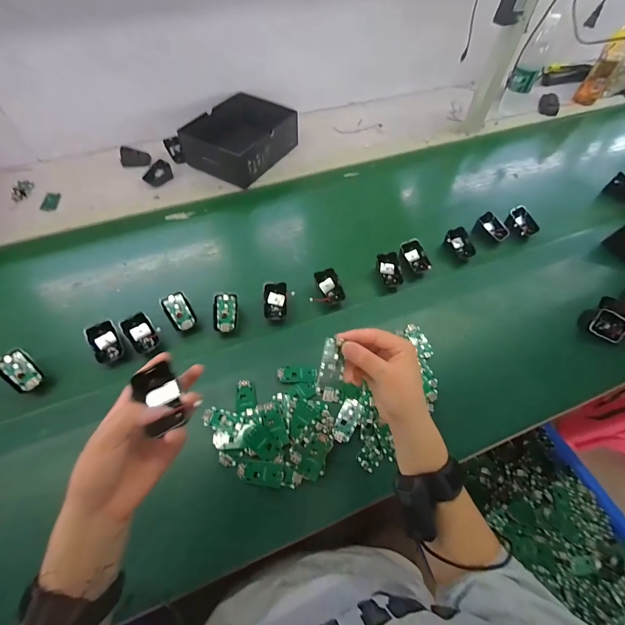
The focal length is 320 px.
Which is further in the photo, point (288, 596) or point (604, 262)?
point (604, 262)

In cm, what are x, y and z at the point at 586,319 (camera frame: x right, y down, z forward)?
(51.2, 1.2, 60.0)

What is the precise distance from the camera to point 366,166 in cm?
84.7

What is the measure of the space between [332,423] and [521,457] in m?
0.546

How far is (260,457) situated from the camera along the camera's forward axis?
1.521 feet

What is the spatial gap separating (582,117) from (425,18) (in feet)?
2.206

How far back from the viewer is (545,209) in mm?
1072

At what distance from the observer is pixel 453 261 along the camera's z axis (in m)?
0.674

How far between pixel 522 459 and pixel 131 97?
1.304 m

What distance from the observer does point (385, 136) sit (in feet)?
2.972

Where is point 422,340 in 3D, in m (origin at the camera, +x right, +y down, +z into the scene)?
(0.193, 0.049, 0.567)

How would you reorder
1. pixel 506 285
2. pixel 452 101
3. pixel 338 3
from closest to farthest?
pixel 506 285, pixel 338 3, pixel 452 101

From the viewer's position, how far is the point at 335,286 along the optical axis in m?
0.617

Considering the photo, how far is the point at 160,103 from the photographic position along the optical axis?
849mm

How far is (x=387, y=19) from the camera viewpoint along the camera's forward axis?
2.672 ft

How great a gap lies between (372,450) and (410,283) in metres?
0.318

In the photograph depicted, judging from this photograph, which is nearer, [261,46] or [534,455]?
[534,455]

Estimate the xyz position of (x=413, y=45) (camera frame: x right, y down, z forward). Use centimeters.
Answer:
(26.4, -69.9, 84.1)

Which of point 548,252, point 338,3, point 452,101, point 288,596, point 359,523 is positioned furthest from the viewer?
point 452,101

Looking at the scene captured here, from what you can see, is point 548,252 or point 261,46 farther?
point 261,46

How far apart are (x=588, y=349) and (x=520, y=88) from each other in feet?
2.582

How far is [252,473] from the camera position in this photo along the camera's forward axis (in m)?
0.455

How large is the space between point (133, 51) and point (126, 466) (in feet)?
3.059
